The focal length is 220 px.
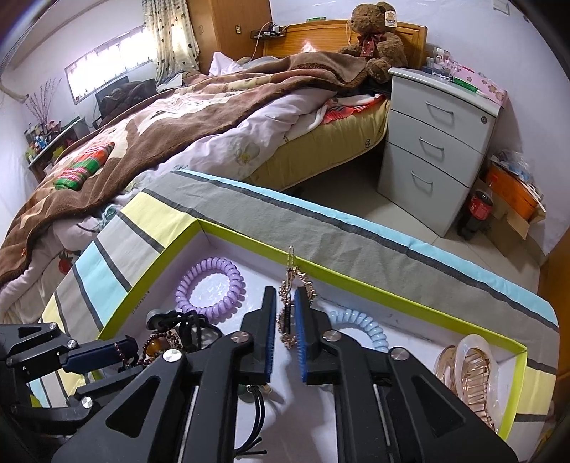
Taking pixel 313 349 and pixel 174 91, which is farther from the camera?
pixel 174 91

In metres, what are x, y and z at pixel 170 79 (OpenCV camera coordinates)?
(-1.219, -1.724, 1.668)

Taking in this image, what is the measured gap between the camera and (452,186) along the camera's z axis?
596mm

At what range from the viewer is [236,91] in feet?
2.76

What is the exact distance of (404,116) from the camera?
1.992ft

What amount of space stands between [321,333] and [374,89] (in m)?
0.95

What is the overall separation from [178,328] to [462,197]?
0.87 m

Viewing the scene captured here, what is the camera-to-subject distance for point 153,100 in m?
1.24

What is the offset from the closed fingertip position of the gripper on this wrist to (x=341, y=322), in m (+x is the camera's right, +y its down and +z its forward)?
(0.036, 0.017, 0.000)

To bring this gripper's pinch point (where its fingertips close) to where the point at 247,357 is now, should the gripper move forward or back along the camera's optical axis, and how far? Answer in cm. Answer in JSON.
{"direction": "back", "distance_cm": 5.9}

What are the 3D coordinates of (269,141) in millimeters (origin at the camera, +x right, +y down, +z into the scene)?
(-33, -238, 499)

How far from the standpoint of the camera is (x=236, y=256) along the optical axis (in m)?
0.17

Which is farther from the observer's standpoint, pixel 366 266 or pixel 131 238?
pixel 131 238

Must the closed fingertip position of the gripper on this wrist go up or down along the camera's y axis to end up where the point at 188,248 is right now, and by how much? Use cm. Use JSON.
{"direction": "up", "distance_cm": 2.9}

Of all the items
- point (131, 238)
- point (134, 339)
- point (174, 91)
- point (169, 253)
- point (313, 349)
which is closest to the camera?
point (313, 349)

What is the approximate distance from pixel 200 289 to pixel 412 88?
0.81 metres

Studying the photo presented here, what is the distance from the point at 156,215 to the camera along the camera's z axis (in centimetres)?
22.9

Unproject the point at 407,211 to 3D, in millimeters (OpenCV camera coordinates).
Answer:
(545, -123, 850)

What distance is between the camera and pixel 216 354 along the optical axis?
0.07 metres

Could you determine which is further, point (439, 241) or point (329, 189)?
point (329, 189)

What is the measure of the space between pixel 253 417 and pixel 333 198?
929mm

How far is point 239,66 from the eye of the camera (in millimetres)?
1195

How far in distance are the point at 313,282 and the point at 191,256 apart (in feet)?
0.33

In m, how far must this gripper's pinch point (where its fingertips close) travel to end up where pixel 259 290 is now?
0.03

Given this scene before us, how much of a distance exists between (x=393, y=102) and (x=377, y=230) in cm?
72.1

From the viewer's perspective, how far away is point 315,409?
0.10 metres

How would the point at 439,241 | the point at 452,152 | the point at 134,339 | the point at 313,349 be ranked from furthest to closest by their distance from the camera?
the point at 439,241
the point at 452,152
the point at 134,339
the point at 313,349
